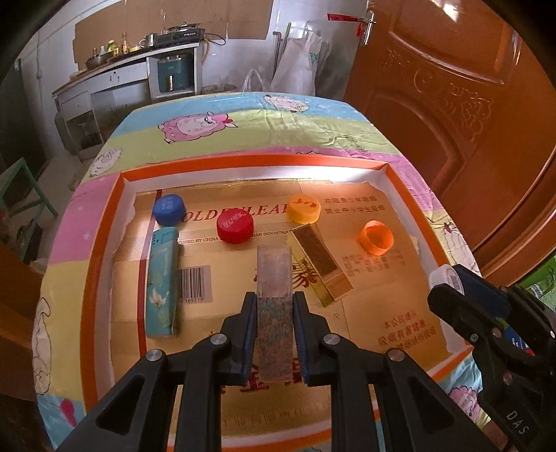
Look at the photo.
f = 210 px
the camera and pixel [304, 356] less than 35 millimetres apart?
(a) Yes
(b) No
b
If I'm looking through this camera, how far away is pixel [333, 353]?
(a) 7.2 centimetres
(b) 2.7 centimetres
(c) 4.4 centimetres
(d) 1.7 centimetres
a
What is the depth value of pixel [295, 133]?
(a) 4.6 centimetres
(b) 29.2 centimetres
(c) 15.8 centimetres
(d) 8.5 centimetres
b
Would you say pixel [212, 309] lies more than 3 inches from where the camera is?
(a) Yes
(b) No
a
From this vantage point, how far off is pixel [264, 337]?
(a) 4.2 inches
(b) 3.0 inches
a
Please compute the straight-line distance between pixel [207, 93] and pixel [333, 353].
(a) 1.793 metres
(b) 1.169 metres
a
